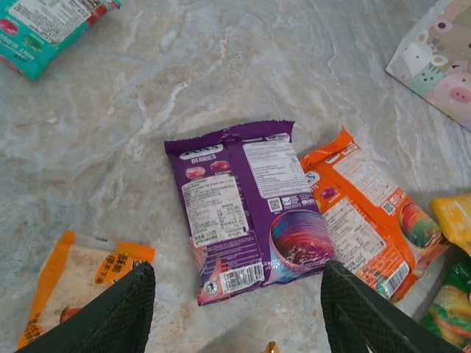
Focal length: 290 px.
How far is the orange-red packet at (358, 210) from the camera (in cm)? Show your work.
Actual size ~ 16.4 cm
Edges: (305, 156), (421, 276)
Size in the image = sqrt((421 - 305)**2 + (276 - 156)**2) = 167 px
Depth = focal length * actual size / size in the image = 290 * 16.4 / 167 = 28.5 cm
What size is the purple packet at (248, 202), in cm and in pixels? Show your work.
Actual size ~ 15.2 cm
Edges: (231, 127), (267, 285)
Size in the image = sqrt((267 - 231)**2 + (285 - 127)**2) = 162 px
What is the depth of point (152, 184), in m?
0.274
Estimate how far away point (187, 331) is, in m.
0.231
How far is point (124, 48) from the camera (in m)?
0.335
